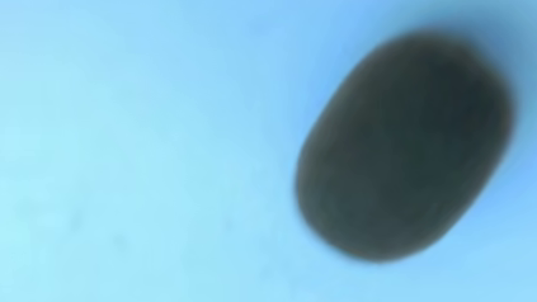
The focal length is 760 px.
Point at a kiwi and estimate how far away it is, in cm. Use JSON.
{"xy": [408, 145], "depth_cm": 21.8}
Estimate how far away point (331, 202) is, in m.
0.23
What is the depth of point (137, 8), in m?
0.26
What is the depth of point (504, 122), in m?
0.23
